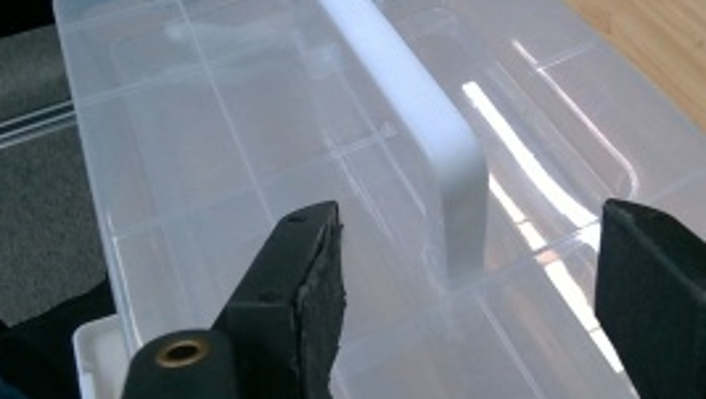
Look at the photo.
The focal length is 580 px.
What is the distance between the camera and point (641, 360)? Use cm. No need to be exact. 8
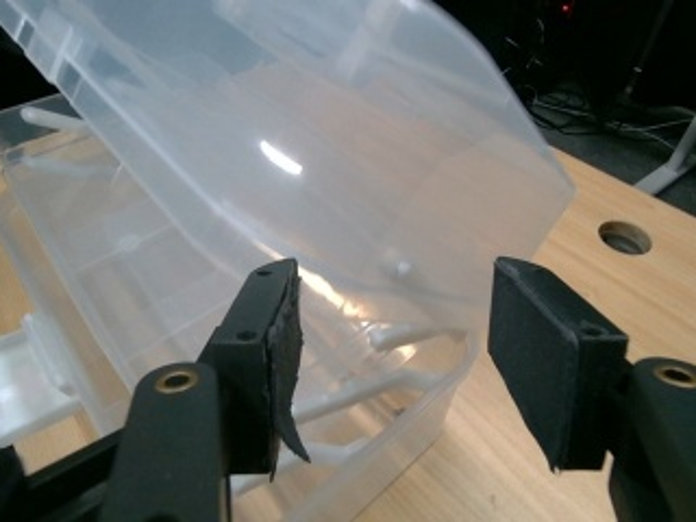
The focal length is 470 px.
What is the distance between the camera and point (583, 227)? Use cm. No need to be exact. 47
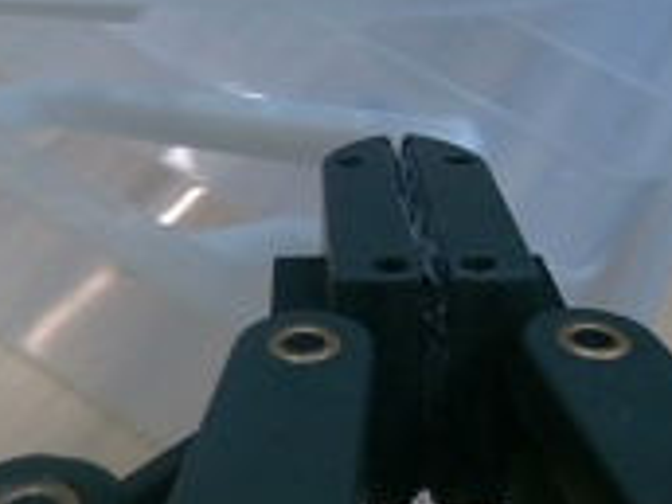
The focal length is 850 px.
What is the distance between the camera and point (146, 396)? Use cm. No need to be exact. 24
